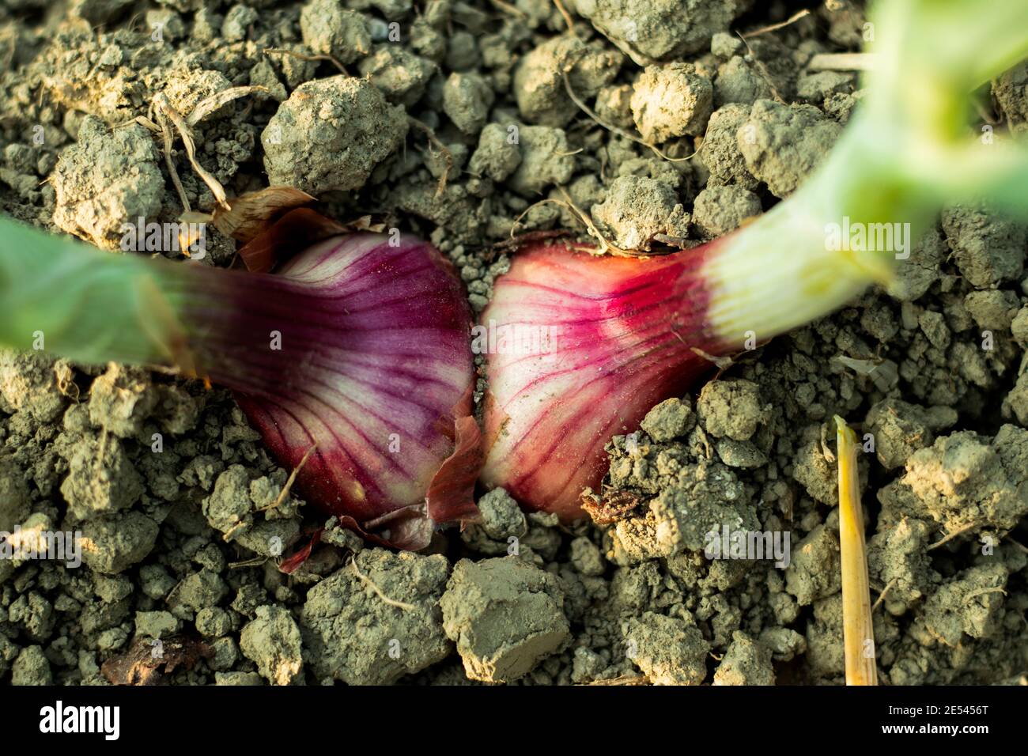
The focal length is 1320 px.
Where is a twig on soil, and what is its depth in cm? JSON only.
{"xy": [617, 129], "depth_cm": 26.6}
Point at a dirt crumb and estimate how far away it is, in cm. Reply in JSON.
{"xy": [503, 618], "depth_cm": 23.3}
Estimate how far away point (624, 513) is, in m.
0.24
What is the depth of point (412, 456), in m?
0.24
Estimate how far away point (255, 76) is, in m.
0.26
